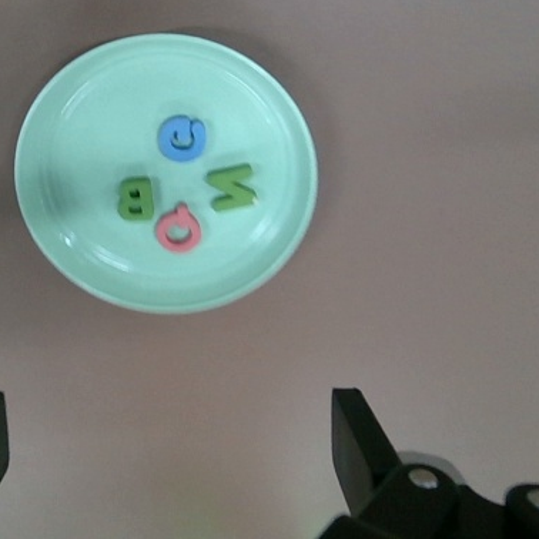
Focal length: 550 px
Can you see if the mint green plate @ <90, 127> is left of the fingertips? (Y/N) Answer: Y
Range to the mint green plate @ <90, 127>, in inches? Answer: Roughly 14.6 in
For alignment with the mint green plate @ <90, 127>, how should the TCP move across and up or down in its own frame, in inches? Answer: 2.5 in left / 3.3 in up
